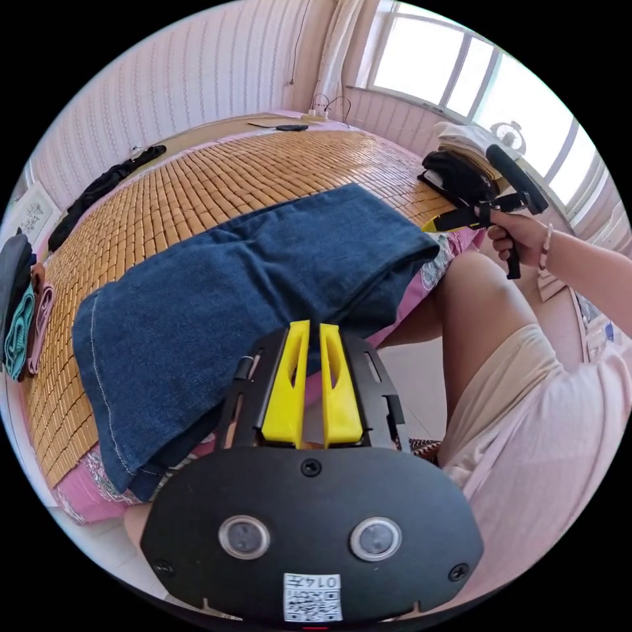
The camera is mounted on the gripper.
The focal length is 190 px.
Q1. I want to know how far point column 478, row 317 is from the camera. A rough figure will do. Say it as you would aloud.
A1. Twenty-six centimetres

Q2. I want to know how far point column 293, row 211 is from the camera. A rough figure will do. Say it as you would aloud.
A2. Thirty-three centimetres

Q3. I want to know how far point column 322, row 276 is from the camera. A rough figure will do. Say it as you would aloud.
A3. Twenty-seven centimetres

